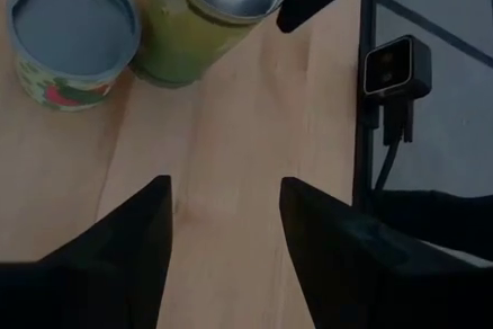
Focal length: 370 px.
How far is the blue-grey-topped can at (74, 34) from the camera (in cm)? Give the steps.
Actual size ~ 6.3 cm
Edges: (15, 47), (138, 22)
Size in the image = sqrt((138 - 15)**2 + (47 - 22)**2) = 126 px
Depth = focal length * actual size / size in the image = 370 * 6.3 / 126 = 18.5 cm
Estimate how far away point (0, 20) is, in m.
0.22
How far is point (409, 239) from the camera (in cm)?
6.9
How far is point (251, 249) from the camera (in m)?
0.25
